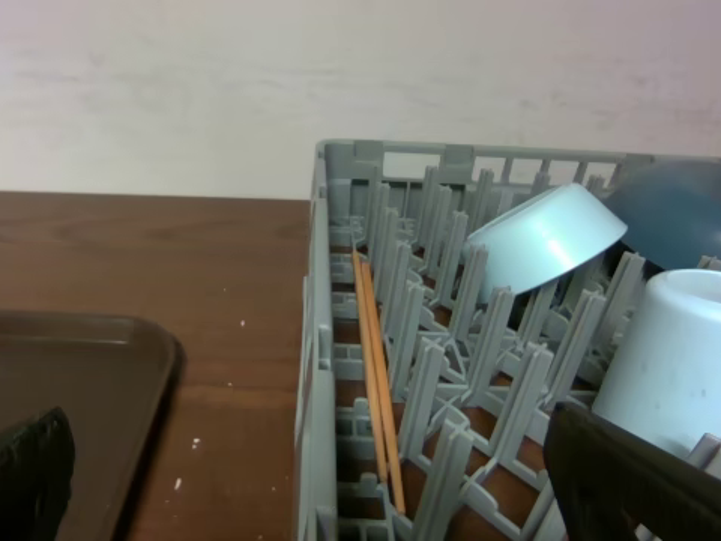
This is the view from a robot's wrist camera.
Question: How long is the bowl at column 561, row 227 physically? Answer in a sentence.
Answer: Tip to tip, the bowl at column 561, row 227 measures about 3.6 inches.

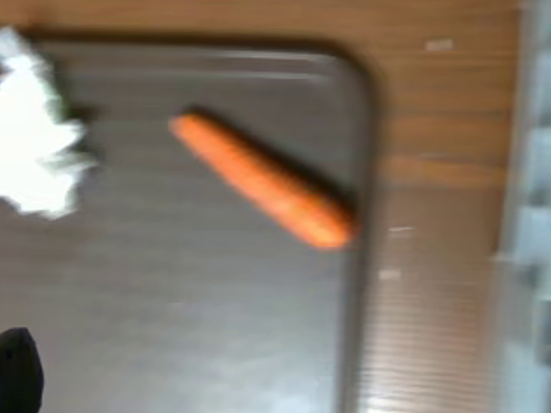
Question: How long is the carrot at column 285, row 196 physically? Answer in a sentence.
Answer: Tip to tip, the carrot at column 285, row 196 measures about 5.5 inches.

